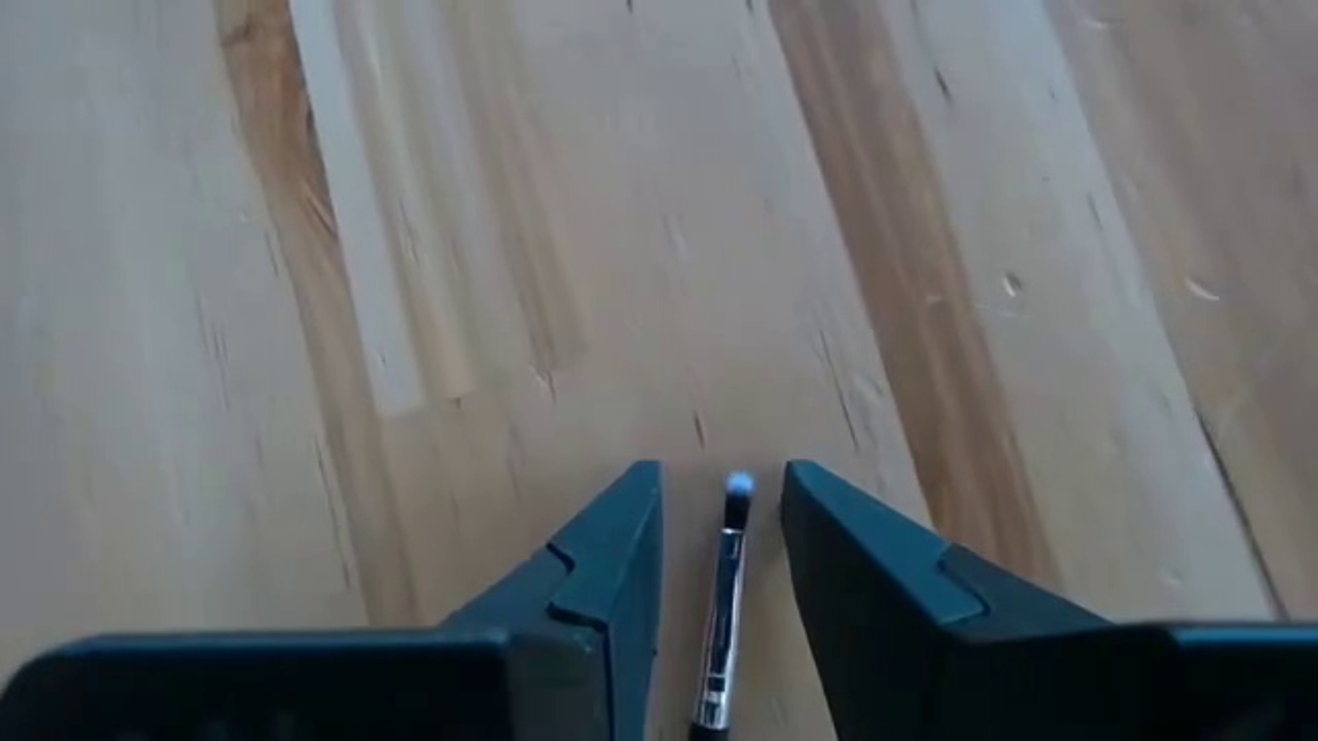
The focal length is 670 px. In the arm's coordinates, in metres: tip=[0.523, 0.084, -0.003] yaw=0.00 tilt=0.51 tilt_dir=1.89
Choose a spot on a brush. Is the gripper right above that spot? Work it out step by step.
Brush: at (723, 597)
Spot straight below the gripper: (736, 486)
Gap right in the image ≈ -0.002 m
Gap up in the image ≈ -0.018 m
Image right, in the arm's axes = (cos(yaw), sin(yaw)) = (cos(0.00), sin(0.00)) = (1.000, 0.000)
Image up, in the arm's axes = (-sin(yaw), cos(yaw)) = (0.000, 1.000)
Move = gap right * image right + gap up * image up = -0.002 * (1.000, 0.000) + (-0.018) * (0.000, 1.000) = (-0.002, -0.018) m
New position = tip + move = (0.523, 0.084) + (-0.002, -0.018) = (0.521, 0.066) m
Length of the move = sqrt((-0.002)^2 + (-0.018)^2) = 0.018 m
Lined up (within 0.02 m)? 0.018 < 0.02, so yes
